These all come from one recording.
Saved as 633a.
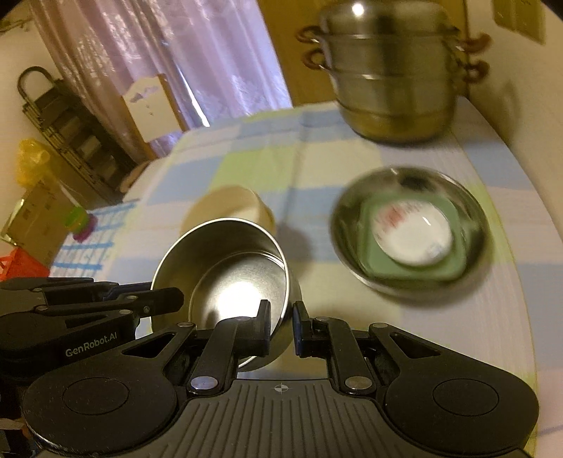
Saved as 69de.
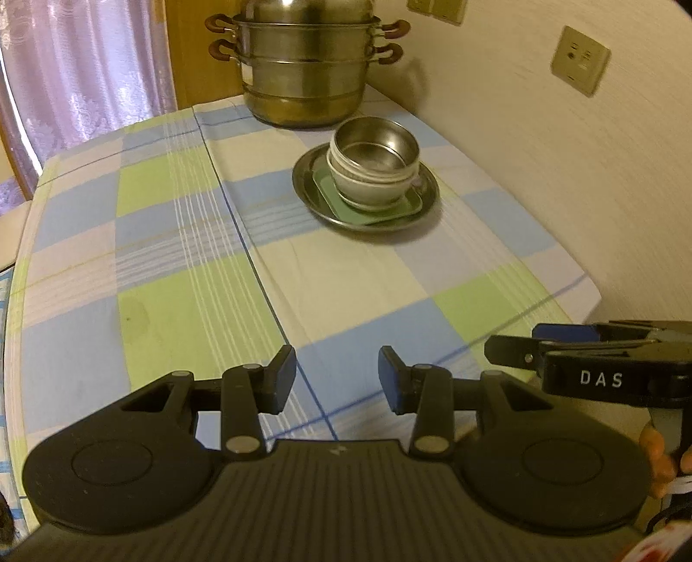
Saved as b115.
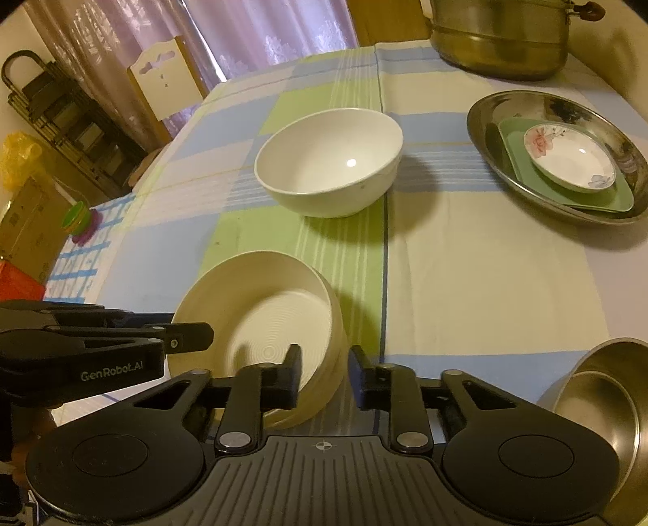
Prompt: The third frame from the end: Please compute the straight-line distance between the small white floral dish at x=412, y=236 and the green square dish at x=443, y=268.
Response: 63 millimetres.

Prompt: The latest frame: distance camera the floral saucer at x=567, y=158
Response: 215 millimetres.

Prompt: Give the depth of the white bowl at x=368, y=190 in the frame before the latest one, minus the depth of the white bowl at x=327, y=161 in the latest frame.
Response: 120 millimetres.

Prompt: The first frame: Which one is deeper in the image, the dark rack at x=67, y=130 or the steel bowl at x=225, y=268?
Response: The dark rack.

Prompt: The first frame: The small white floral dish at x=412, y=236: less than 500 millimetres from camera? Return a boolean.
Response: True

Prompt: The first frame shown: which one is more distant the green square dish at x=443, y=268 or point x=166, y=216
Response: Point x=166, y=216.

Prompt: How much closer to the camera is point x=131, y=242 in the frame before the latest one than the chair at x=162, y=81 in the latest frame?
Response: 697 millimetres.

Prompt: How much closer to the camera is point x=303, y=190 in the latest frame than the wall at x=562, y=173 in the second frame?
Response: 145 millimetres.

